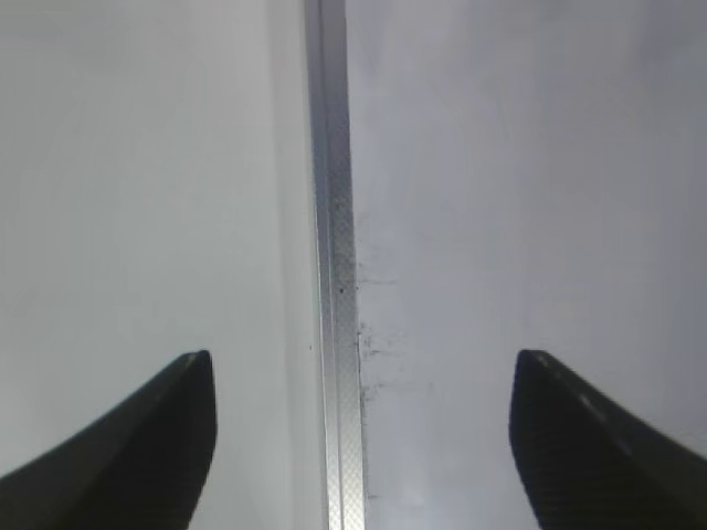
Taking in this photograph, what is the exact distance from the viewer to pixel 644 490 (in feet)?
0.228

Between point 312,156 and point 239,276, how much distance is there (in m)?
0.061

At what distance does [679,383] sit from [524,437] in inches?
7.25

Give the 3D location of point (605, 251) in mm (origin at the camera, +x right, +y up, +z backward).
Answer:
(113, -2, -245)

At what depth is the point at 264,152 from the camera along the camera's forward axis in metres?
0.232

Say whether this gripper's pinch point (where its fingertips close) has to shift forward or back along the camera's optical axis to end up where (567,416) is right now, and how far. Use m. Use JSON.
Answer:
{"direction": "back", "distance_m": 0.028}

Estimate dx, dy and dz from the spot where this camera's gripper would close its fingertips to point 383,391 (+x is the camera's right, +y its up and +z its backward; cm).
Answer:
(1.1, -3.3, -12.4)

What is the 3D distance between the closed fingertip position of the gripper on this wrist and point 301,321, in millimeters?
123

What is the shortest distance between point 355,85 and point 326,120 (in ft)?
0.063

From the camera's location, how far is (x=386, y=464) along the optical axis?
0.814 ft

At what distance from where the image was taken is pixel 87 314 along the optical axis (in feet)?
0.770

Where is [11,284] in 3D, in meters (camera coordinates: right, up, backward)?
(-0.144, -0.016, -0.231)

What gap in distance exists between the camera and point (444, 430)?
248mm

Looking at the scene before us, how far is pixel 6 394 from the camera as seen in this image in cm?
23.6

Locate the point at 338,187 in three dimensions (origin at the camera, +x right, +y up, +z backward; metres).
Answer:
(-0.006, 0.026, -0.234)

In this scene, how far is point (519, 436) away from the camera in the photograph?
0.114 m

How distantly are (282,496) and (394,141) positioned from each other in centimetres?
16.6

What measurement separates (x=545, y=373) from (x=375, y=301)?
0.140m

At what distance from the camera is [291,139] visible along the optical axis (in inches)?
9.14

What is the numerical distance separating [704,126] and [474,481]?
0.621ft

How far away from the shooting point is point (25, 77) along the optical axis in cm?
22.4

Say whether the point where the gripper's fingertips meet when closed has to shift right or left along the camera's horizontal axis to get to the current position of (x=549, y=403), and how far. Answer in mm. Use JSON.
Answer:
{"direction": "right", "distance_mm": 33}
